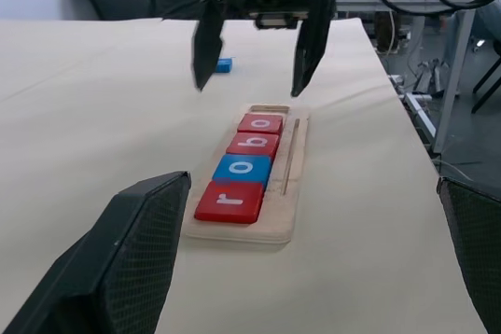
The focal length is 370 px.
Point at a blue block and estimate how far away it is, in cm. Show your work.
Position in the image: (235, 167)
Opposite edges: (218, 165), (269, 172)
Apparent span = √((269 - 218)² + (172 - 165)²) = 51 px
Real span ≈ 3.1 cm
Depth = focal length · real span / apparent span = 370 · 3.1 / 51 = 22.5 cm
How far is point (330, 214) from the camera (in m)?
0.203
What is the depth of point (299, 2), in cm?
24.7
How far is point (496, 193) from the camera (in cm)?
7.8
